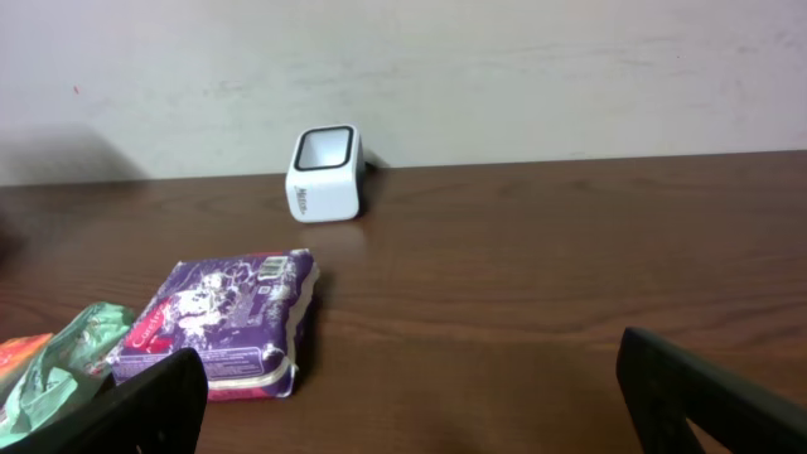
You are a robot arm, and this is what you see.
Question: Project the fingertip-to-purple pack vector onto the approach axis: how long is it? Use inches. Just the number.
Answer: 6.9

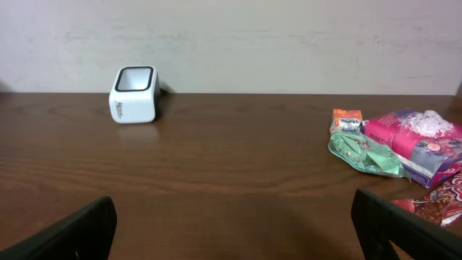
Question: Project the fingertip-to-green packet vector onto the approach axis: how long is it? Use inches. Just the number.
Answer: 8.3

